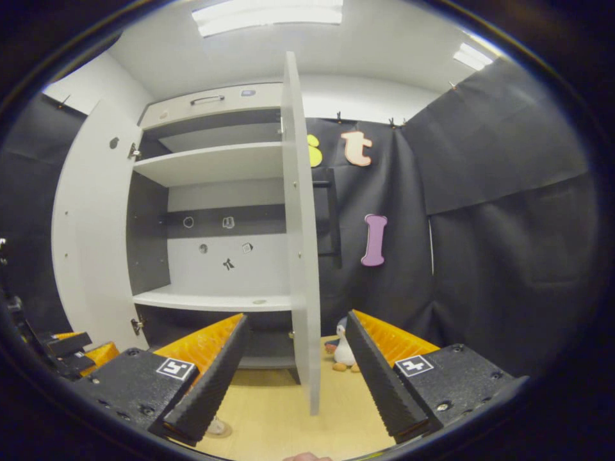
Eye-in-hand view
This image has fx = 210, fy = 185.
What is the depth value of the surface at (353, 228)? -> 40.4 in from the camera.
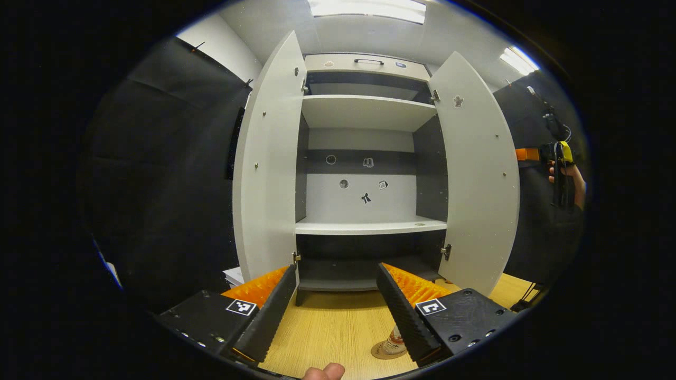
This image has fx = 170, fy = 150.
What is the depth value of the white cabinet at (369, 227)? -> 18.1 in from the camera.
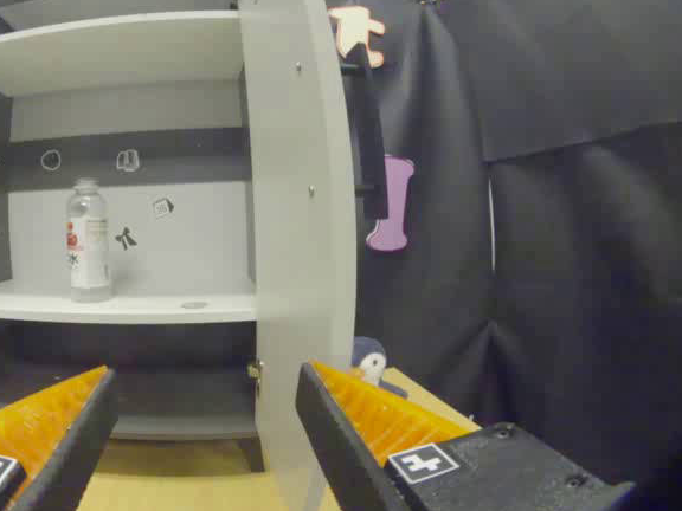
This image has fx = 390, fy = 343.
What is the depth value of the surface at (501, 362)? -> 44.8 in from the camera.
